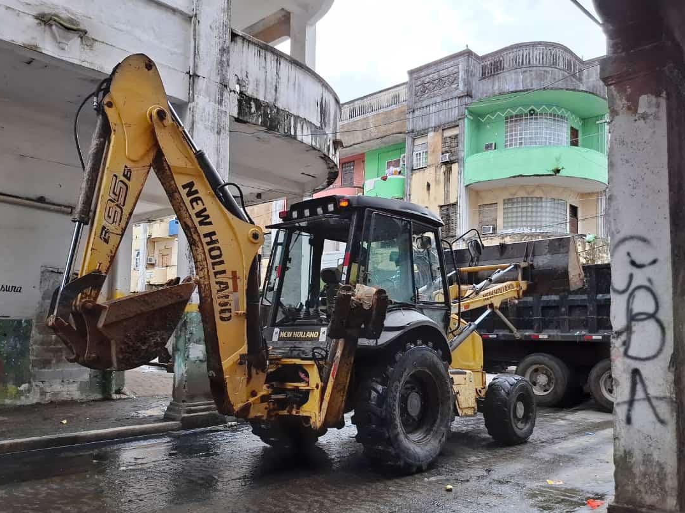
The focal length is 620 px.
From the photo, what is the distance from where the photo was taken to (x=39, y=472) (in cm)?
614

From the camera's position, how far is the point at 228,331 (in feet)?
17.9

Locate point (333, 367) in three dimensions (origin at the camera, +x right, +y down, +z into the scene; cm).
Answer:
(-8, 102, 573)

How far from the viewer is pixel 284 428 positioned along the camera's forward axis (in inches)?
265

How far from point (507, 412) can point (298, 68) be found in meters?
6.36

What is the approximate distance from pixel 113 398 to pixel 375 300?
707 centimetres

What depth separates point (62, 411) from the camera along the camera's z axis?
31.0 ft

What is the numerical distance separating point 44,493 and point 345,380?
2724 millimetres

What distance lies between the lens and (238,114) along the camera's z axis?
370 inches

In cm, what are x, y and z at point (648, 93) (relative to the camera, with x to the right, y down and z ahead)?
(201, -107, 403)

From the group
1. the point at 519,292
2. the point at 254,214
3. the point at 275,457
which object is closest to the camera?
the point at 275,457

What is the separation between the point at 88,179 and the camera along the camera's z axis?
16.1ft

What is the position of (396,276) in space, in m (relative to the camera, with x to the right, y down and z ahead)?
(0.56, 0.21, 6.53)

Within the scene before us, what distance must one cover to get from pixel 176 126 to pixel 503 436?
16.7 feet

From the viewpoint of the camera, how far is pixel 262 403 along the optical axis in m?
5.72

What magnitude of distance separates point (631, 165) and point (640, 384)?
1.42 metres

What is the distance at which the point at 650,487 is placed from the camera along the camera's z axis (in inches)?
150

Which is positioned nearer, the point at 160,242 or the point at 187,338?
the point at 187,338

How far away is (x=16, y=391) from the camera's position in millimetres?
9879

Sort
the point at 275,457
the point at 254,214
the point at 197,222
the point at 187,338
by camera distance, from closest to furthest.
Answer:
the point at 197,222 → the point at 275,457 → the point at 187,338 → the point at 254,214

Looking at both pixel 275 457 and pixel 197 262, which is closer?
pixel 197 262

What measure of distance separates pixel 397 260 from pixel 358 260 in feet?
2.07
